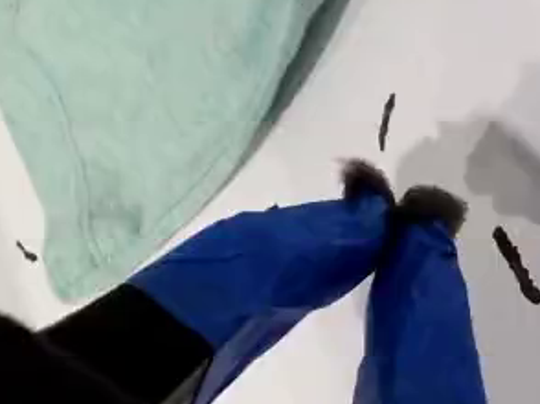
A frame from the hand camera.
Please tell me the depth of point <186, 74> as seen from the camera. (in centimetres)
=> Approximately 23cm.
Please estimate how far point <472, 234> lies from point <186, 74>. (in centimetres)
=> Approximately 9cm.
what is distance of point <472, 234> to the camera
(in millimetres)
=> Approximately 180mm.
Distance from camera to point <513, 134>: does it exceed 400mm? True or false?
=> False.
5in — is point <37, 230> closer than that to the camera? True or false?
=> False.
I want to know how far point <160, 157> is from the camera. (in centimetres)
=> Approximately 24cm.
